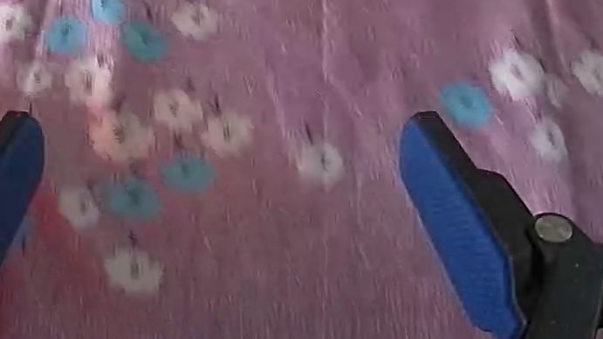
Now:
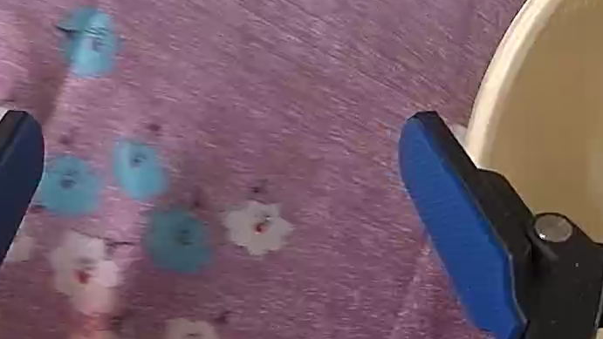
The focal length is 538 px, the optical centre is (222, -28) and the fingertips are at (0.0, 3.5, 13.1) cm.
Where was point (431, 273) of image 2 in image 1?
[338, 20]
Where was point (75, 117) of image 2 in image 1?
out of view
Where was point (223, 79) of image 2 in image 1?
out of view
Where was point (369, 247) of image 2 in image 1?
[282, 12]
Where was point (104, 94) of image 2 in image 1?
out of view
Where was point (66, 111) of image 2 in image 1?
out of view
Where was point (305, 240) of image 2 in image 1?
[233, 18]
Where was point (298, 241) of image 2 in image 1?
[228, 20]
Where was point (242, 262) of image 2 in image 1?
[191, 44]
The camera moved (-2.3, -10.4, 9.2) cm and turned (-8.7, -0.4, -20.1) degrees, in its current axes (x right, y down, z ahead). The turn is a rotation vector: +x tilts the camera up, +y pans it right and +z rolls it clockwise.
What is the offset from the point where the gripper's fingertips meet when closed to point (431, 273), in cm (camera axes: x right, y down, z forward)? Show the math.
Match in image 1: (338, 20)
Lens distortion: too large to triangulate
Estimated depth: about 15.8 cm
Right of the camera: about 7.4 cm
Down from the camera: about 10.7 cm
From the fingertips = (right, down, depth) - fingertips = (7.4, 10.7, 15.8) - (0.0, 3.5, 13.1) = (7.4, 7.2, 2.7) cm
Would the fingertips close on that exact spot? no
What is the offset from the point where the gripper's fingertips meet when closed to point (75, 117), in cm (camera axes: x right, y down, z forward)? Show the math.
Match in image 1: out of view, so can't triangulate
Estimated depth: about 16.9 cm
Right of the camera: about -4.9 cm
Down from the camera: about 4.8 cm
From the fingertips = (right, down, depth) - fingertips = (-4.9, 4.8, 16.9) - (0.0, 3.5, 13.1) = (-4.9, 1.3, 3.8) cm
Would the fingertips close on that exact spot? no
